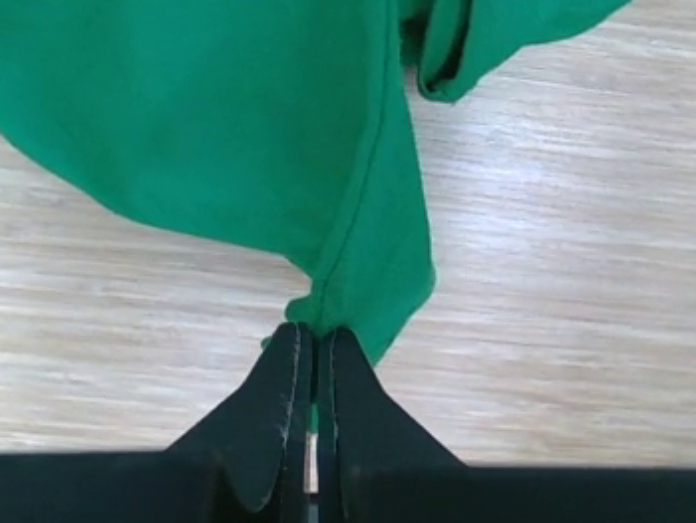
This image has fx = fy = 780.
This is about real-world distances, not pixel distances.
The segment joining the point at 400,28 and the point at 603,217 has a length of 0.095 metres.
Looking at the point at 231,80 and the point at 205,343, the camera sits closer to the point at 231,80.
Looking through the camera, the point at 438,215 is about 0.261 metres away.
The scene depth at the point at 174,183 is 0.233 metres.
The scene depth at the point at 603,217 is 0.266 metres.
The distance between the lens and the point at 400,28 is 0.234 metres.
The point at 197,8 lies at roughly 0.224 metres from the camera.
